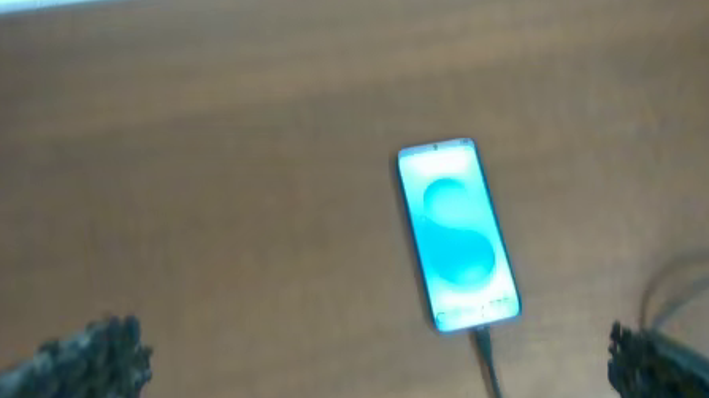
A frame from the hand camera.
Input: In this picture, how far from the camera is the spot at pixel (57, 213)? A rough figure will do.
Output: 46 cm
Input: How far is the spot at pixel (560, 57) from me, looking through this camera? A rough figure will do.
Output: 51 cm
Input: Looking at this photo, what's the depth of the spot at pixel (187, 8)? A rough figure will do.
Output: 52 cm
